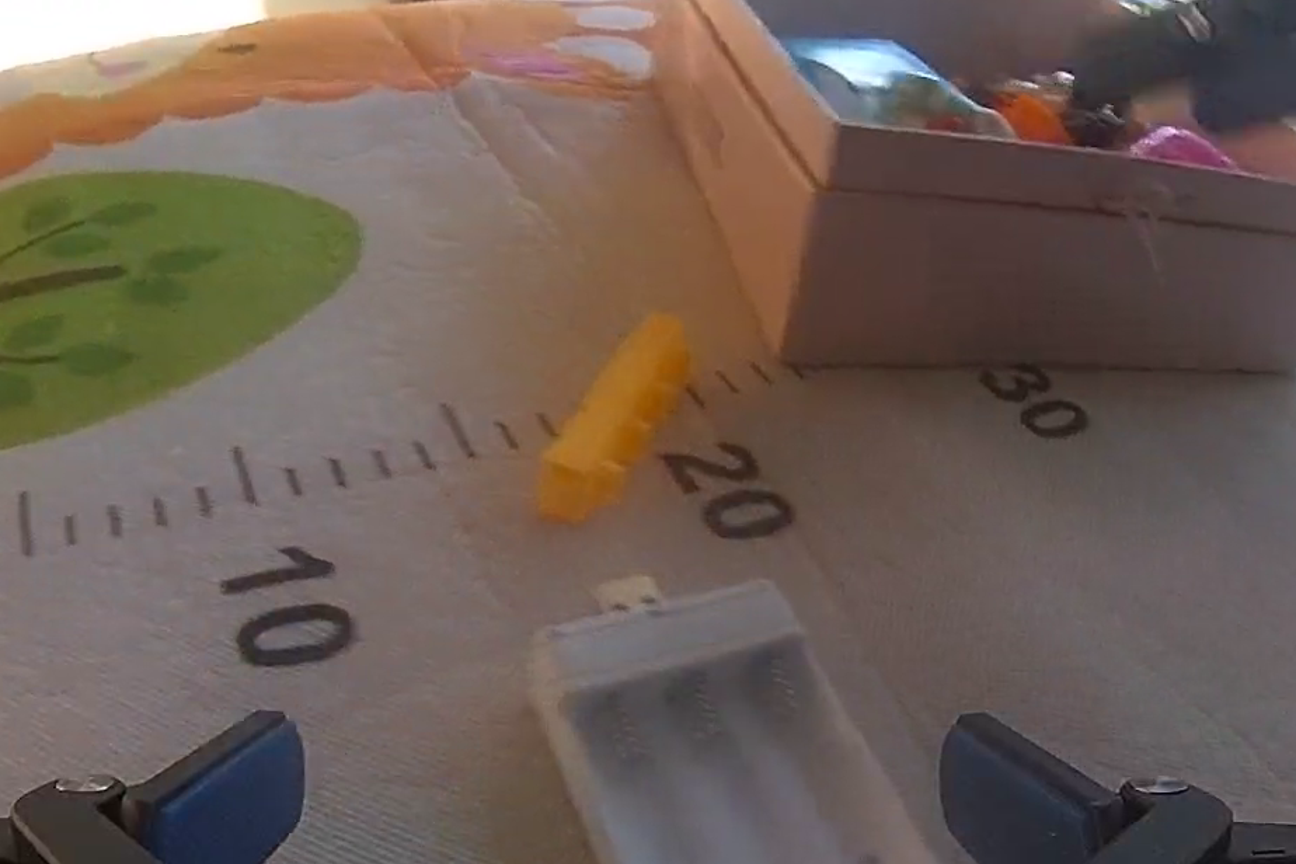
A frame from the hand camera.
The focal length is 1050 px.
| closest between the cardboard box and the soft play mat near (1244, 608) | soft play mat |
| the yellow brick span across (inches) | 0.8 |
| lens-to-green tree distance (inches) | 10.3 |
